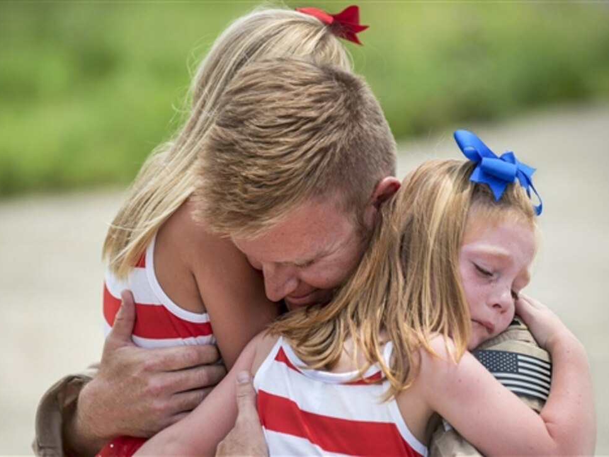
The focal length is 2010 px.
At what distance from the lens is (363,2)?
19716mm

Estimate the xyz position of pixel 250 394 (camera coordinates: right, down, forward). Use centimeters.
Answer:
(-13, 38, 464)

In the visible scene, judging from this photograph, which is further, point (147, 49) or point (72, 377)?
point (147, 49)

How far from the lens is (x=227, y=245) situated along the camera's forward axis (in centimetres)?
494

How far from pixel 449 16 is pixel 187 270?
15298mm

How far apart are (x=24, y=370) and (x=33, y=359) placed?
19 centimetres

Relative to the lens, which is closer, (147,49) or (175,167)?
(175,167)

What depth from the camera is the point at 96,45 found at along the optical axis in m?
18.7

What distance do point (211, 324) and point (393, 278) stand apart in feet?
2.62

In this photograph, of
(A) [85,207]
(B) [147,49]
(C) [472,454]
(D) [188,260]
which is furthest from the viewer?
(B) [147,49]

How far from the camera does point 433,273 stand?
4405 mm

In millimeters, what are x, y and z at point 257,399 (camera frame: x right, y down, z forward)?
(-107, 393, 4626)

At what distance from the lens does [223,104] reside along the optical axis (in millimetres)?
4571

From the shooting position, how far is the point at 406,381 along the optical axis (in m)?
4.21

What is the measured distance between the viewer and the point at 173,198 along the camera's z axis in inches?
200

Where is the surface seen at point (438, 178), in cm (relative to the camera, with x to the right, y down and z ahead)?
(31, -12, 460)

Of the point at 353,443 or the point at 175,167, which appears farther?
the point at 175,167

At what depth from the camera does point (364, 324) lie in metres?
4.37

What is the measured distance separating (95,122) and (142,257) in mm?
11882

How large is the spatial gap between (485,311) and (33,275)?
8.95 meters

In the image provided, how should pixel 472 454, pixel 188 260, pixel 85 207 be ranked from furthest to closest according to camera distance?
pixel 85 207
pixel 188 260
pixel 472 454

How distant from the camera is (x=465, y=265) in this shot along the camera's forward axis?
440cm

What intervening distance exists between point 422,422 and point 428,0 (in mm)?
16193
